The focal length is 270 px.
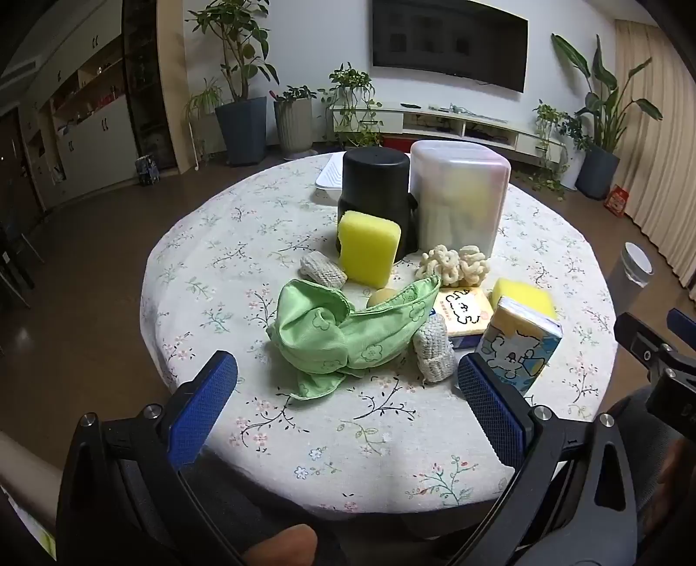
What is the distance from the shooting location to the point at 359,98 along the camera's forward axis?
163.5 centimetres

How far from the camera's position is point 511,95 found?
1.606 m

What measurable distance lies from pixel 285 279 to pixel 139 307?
1005 millimetres

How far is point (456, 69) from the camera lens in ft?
5.085

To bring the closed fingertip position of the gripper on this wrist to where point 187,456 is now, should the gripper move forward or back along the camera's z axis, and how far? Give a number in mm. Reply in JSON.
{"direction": "back", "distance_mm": 72}

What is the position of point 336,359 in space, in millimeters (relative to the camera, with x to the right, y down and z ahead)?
(-6, 52, 166)

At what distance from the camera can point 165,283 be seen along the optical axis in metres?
0.274

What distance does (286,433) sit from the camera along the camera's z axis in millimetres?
164

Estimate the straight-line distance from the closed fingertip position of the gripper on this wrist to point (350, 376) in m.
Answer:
0.081

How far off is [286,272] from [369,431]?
0.187m

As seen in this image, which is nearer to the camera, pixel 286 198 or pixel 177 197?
pixel 286 198

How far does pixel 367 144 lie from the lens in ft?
5.772

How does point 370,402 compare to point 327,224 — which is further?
point 327,224

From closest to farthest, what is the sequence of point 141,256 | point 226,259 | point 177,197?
point 226,259 → point 141,256 → point 177,197

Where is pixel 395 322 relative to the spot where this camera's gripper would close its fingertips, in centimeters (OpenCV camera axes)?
(3.3, -0.6, 3.9)

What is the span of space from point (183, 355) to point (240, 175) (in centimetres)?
189.9

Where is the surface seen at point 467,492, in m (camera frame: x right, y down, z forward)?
(0.081, 0.143, 0.122)

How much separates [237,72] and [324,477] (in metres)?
2.352

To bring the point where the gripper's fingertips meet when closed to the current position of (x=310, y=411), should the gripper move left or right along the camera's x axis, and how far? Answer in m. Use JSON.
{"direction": "left", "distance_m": 0.025}

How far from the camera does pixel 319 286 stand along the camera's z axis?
166 mm

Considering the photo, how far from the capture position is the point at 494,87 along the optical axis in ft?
5.254

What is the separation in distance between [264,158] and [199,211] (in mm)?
1862

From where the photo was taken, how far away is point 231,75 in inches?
59.78

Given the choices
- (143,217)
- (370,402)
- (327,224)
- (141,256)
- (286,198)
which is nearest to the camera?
(370,402)

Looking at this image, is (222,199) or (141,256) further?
(141,256)

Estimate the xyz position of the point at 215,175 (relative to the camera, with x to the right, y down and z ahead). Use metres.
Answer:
(-1.027, -0.815, 1.843)

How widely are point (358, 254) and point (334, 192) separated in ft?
0.592
